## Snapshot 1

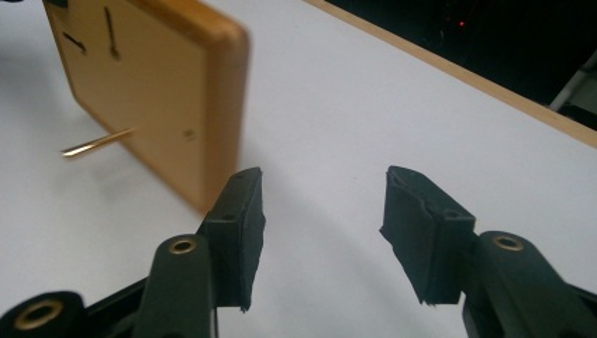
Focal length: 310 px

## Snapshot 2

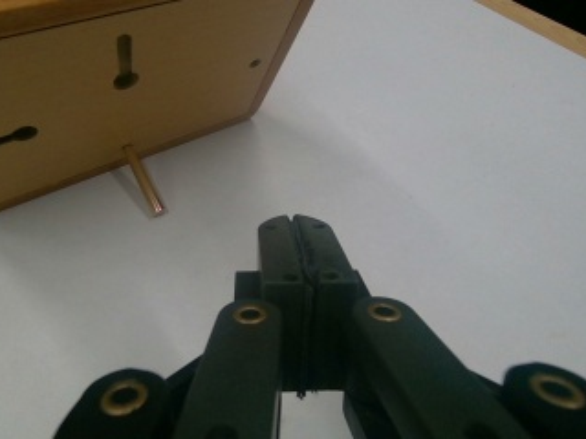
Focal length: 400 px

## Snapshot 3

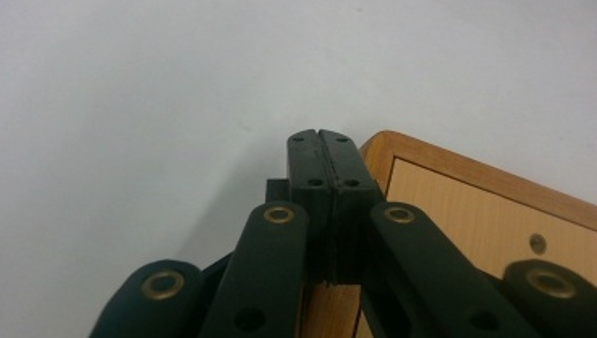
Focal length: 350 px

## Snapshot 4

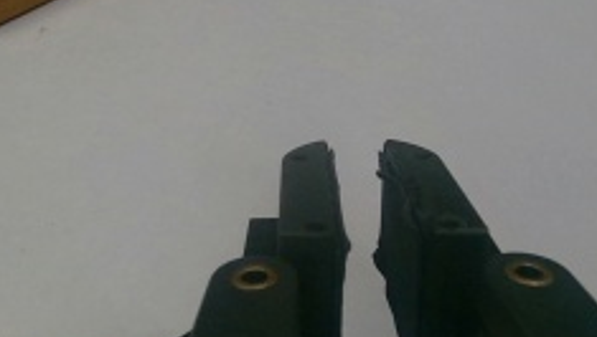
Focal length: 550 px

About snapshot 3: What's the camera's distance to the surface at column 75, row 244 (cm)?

9.9 cm

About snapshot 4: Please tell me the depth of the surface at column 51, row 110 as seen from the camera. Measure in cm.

24.0 cm

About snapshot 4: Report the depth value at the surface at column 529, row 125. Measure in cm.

23.8 cm

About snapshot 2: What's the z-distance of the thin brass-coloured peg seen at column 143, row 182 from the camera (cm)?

19.4 cm

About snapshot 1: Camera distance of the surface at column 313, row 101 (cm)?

31.0 cm

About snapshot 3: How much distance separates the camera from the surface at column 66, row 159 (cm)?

10.6 cm

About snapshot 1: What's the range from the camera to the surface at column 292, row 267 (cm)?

17.9 cm

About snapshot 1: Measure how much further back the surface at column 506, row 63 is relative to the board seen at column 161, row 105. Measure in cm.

118.4 cm

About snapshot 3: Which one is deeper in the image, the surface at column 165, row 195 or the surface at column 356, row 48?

the surface at column 356, row 48

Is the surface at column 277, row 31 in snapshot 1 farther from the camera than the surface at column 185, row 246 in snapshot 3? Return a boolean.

true

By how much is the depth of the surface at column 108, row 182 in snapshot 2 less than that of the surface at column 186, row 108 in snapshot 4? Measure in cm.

3.8 cm

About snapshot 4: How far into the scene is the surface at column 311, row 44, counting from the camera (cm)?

26.8 cm

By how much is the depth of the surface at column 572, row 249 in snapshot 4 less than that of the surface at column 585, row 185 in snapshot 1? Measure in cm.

7.0 cm

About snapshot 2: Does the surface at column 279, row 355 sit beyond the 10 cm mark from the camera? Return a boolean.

false

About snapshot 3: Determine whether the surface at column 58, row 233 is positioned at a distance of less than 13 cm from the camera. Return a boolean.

true

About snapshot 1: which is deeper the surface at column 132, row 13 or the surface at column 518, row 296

the surface at column 132, row 13

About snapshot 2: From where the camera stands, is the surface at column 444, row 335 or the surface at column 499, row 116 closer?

the surface at column 444, row 335

